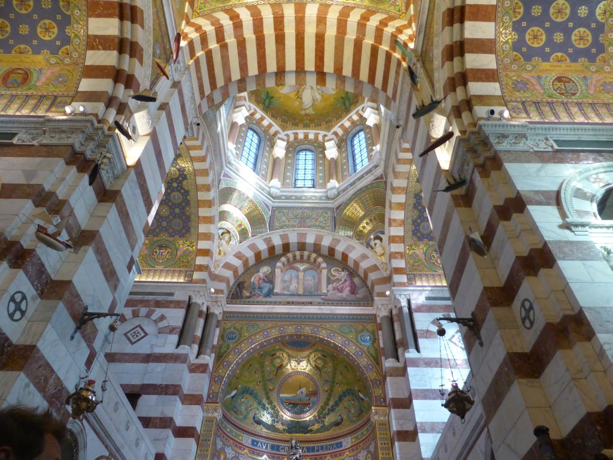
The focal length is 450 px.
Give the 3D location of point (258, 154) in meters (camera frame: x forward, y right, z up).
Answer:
(16.27, -1.74, 2.74)

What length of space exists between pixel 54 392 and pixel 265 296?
8438 millimetres

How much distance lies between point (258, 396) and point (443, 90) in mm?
9285

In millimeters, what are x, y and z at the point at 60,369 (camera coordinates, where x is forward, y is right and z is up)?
(4828, -2667, -1507)

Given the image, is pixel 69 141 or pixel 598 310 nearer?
pixel 598 310

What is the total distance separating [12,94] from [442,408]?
9865 millimetres

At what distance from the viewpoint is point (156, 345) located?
34.3 ft

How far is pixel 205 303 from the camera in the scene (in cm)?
1166

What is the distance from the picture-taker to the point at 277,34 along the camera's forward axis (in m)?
8.90

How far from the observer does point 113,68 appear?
669 centimetres

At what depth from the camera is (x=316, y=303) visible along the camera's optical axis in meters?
12.8

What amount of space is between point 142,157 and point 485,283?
4987mm

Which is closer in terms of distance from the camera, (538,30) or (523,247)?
(523,247)

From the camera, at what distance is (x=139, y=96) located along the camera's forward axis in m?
5.90

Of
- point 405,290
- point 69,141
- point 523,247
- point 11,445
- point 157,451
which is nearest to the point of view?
point 11,445

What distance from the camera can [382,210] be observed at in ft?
46.0

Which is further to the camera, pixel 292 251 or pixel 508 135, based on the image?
pixel 292 251

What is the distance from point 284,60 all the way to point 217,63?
139 cm

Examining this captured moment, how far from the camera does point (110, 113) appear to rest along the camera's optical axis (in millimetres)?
6277

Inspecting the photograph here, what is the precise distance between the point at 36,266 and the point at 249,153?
11.5 metres

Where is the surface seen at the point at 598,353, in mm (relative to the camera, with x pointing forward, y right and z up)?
(3855, 2528, -1069)

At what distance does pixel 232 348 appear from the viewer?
1173 cm

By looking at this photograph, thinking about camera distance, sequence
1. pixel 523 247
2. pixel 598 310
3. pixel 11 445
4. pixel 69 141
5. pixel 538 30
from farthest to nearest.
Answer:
pixel 538 30
pixel 69 141
pixel 523 247
pixel 598 310
pixel 11 445
